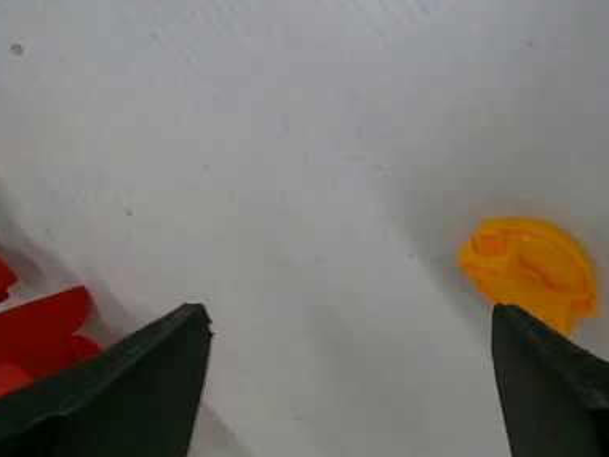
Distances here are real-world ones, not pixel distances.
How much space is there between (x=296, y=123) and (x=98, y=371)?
0.391 ft

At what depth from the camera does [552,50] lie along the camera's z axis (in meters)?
0.16

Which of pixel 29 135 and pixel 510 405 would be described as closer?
pixel 510 405

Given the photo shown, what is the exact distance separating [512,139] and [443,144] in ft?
0.07

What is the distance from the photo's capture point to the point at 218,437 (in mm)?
297

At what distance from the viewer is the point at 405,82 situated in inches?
7.20

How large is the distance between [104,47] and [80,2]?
0.02 m

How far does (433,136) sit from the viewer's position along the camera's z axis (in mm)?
186

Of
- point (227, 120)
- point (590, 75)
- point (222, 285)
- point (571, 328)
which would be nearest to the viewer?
point (590, 75)

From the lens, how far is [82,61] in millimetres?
231

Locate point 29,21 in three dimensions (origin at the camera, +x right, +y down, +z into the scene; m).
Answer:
(-0.096, -0.073, 0.234)

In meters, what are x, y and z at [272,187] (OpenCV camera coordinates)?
(-0.011, -0.014, 0.220)

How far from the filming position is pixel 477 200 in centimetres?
18.9

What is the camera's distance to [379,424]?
0.817ft

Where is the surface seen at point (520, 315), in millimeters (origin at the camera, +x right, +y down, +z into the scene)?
(45, 18, 127)

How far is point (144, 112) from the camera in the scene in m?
0.23

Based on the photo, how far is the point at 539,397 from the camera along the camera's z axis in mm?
105

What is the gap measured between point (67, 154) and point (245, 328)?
9.7cm

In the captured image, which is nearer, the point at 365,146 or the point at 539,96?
the point at 539,96

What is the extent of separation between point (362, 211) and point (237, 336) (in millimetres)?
86

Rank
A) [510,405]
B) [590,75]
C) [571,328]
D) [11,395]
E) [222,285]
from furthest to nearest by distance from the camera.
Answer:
[222,285] > [571,328] > [590,75] > [510,405] > [11,395]

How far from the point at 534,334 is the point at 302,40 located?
11.7cm

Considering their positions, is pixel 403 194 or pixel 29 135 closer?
pixel 403 194
